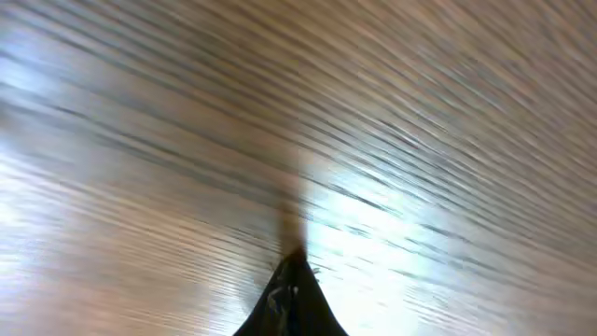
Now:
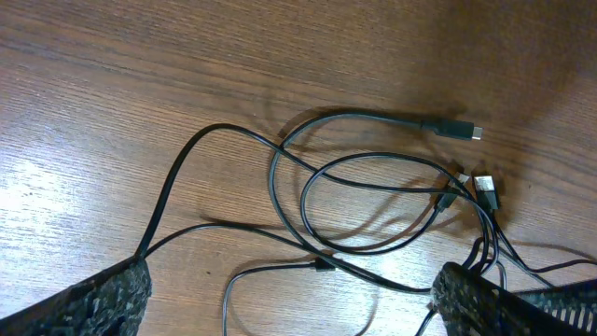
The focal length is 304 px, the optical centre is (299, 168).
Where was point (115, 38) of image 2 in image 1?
[153, 77]
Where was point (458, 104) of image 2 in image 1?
out of view
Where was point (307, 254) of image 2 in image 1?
out of view
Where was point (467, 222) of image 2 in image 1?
out of view
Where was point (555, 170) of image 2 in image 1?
out of view
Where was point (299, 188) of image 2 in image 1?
out of view
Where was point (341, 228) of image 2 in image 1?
out of view
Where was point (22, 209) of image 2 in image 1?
out of view
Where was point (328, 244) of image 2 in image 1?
out of view
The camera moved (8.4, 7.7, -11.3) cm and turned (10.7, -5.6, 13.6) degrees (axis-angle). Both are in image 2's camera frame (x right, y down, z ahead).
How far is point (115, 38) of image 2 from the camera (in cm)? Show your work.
Match in image 1: (153, 77)
Lens distortion: small
With the camera's turn undone = (153, 77) rotated by (-10.7, 5.6, -13.6) degrees = (182, 169)
Disparity in y = 169 - 38 = 131 px
Pixels from centre = 169 - 168 = 1 px
Depth = (focal length · move down - pixels from centre · move ahead) / disparity = (304 · 7.7 - 1 · (-11.3)) / 131 = (2340.8 - (-11.3)) / 131 = 2352.1 / 131 = 18.0 cm
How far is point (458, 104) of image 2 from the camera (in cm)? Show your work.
Match in image 1: out of view, so can't triangulate
Depth by eye ≈ 21.0 cm
